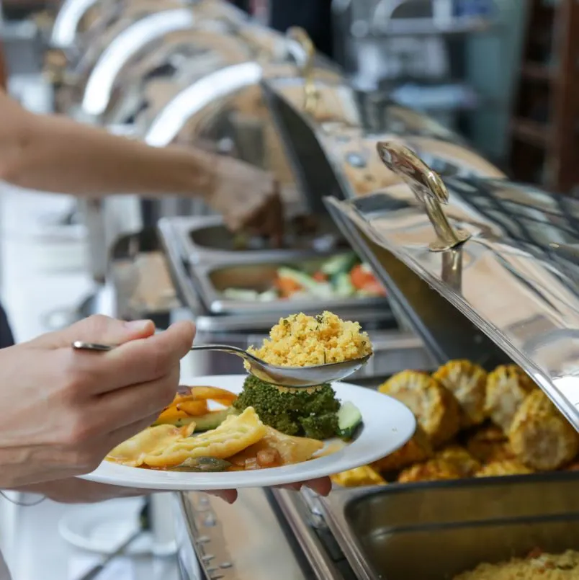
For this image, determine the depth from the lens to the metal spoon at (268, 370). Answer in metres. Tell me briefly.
It's about 0.94 metres away.
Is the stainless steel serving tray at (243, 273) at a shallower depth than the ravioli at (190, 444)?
no
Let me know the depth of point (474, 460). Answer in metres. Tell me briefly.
Depth: 1.24 metres.
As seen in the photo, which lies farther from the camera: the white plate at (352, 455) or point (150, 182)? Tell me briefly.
It's point (150, 182).
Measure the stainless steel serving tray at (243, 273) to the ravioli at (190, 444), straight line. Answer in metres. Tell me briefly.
Looks like 0.87 metres.
